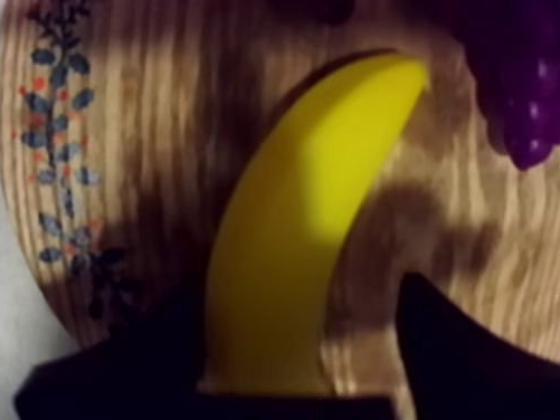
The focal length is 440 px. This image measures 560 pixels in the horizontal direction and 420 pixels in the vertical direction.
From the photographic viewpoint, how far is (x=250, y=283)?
0.106m

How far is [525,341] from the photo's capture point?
0.536 feet

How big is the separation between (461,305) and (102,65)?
0.495 ft

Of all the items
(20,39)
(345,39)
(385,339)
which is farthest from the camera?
(385,339)

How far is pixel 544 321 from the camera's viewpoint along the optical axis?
0.533 ft

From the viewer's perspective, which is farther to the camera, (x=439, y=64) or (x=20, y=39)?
(x=439, y=64)

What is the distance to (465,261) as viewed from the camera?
0.151m

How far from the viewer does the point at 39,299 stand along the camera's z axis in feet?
0.443

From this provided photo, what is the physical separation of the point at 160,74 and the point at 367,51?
0.062 m

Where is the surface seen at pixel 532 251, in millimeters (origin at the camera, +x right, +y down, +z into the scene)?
(102, 17, 154)

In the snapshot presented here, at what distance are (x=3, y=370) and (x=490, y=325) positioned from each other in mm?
201

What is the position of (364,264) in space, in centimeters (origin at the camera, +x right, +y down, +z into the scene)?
(2.9, 1.8, 14.5)

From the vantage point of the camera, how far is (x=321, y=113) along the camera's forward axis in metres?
0.107

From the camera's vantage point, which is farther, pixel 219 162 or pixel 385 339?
pixel 385 339

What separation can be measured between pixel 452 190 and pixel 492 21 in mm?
61

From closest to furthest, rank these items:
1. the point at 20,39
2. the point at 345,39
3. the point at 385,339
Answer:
1. the point at 20,39
2. the point at 345,39
3. the point at 385,339

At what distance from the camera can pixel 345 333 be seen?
0.152 m

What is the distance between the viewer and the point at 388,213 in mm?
142

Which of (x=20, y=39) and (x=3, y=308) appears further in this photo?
(x=3, y=308)

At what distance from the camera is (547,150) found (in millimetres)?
119

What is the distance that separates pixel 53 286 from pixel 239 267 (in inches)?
2.52

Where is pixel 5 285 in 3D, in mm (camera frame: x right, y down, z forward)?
(-99, 27, 132)

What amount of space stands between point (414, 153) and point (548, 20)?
6.2cm
